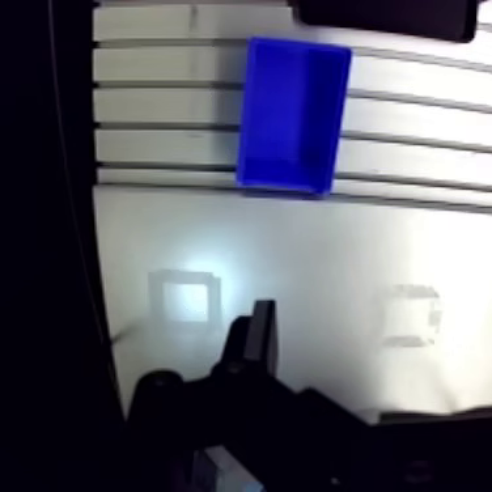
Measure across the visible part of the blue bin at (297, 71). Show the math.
Real span ≈ 16.9 cm
Edges: (285, 189), (300, 42)
Span in the image = √((300 − 285)² + (189 − 42)²) = 148 px
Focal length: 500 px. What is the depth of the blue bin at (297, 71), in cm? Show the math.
Distance from the camera = focal length × real span / span in the image = 500 × 16.9 / 148 = 57.1 cm
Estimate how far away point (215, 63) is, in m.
0.537
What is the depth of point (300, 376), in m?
0.708
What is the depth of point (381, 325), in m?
0.672
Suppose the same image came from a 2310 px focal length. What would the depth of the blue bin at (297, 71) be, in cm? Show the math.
Distance from the camera = focal length × real span / span in the image = 2310 × 16.9 / 148 = 263.8 cm
